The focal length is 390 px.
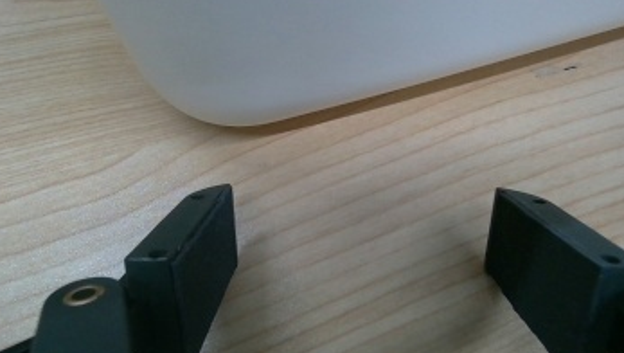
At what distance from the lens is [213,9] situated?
8.6 centimetres

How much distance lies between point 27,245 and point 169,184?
1.61 inches

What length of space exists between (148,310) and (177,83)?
62 millimetres

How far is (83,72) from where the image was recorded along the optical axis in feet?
0.472

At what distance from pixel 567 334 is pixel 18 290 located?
0.416 feet

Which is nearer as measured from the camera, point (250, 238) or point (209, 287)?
point (209, 287)

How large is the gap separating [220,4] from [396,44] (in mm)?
48

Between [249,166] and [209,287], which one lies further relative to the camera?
[249,166]

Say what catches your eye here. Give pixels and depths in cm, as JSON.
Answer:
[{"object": "wooden table", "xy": [347, 199], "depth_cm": 11.5}]

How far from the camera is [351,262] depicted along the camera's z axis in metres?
0.105

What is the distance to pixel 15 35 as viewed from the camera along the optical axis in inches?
6.09

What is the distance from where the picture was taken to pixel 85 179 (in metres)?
0.120

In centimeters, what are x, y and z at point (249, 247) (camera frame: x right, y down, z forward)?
(-1.7, 2.0, 10.8)

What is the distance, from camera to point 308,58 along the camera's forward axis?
10.2 cm

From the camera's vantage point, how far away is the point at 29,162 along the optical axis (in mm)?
124

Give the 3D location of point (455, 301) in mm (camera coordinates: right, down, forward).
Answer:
(38, 33, 99)

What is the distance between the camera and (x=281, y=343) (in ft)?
0.312

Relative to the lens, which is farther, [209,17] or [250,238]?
[250,238]
